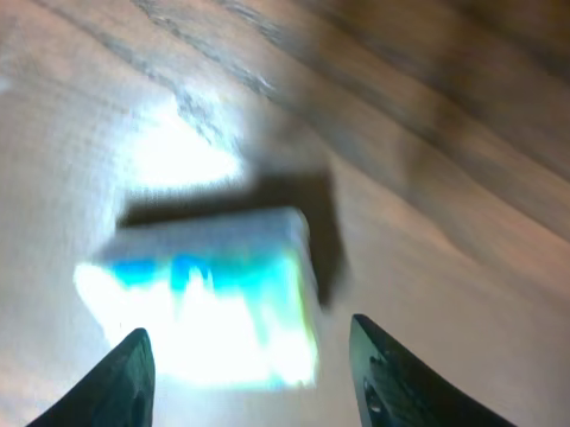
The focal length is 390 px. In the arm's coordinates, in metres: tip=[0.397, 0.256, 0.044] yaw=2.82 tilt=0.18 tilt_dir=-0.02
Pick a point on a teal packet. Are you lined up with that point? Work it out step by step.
Teal packet: at (204, 280)
Where the gripper would land: (252, 295)
Gap right in the image ≈ -0.014 m
Gap up in the image ≈ 0.004 m
Image right, in the arm's axes = (cos(yaw), sin(yaw)) = (cos(2.82), sin(2.82)) = (-0.949, 0.316)
Image up, in the arm's axes = (-sin(yaw), cos(yaw)) = (-0.316, -0.949)
Move = gap right × image right + gap up × image up = -0.014 × (-0.949, 0.316) + 0.004 × (-0.316, -0.949) = (0.012, -0.008) m
New position = tip + move = (0.397, 0.256) + (0.012, -0.008) = (0.409, 0.248) m
Length of the move = √(0.012² + (-0.008)²) = 0.014 m
Lined up (within 0.02 m)? 0.014 < 0.02, so yes
